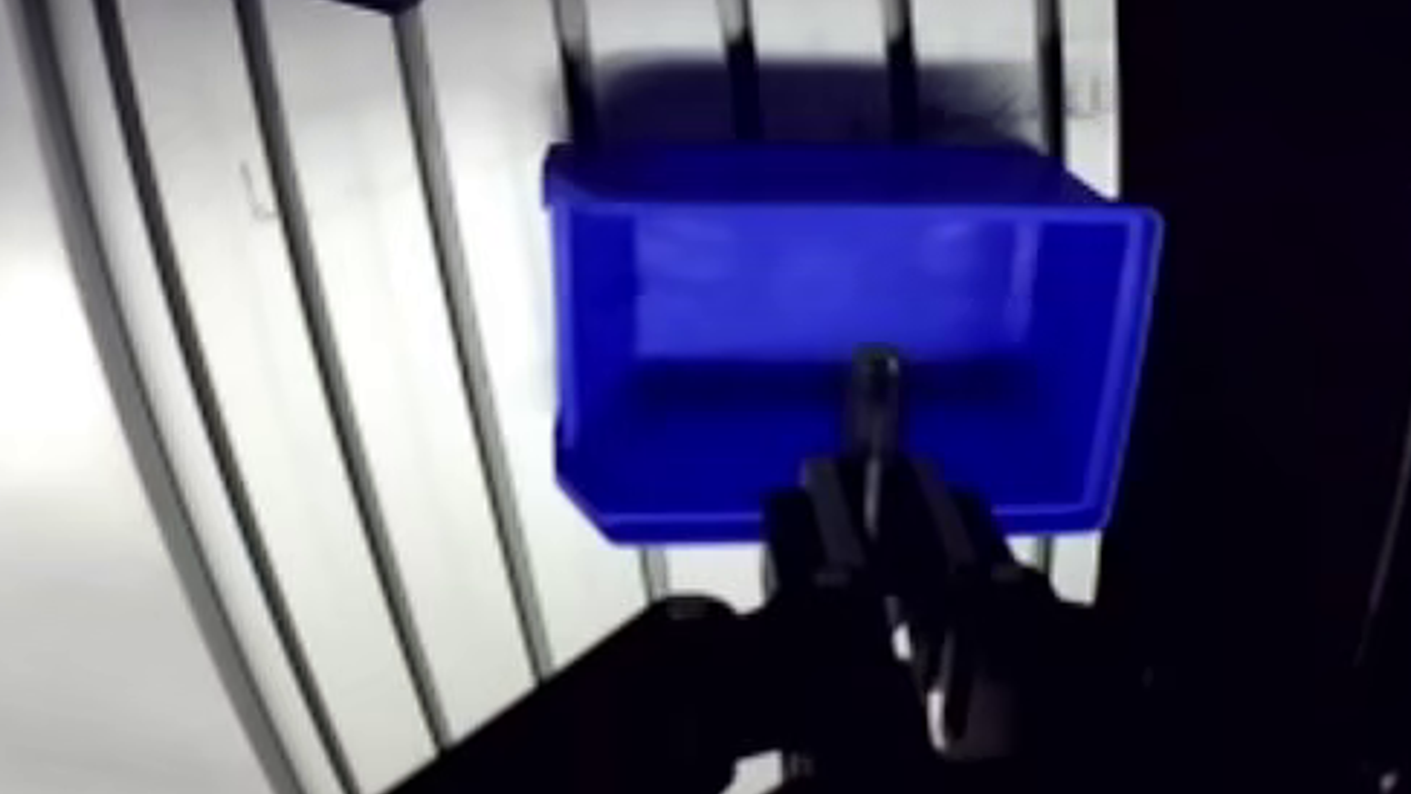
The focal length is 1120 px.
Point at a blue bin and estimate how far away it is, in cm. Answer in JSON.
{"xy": [757, 256], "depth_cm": 35.8}
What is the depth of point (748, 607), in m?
0.418
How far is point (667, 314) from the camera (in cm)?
36.5
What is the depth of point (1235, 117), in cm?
127.0
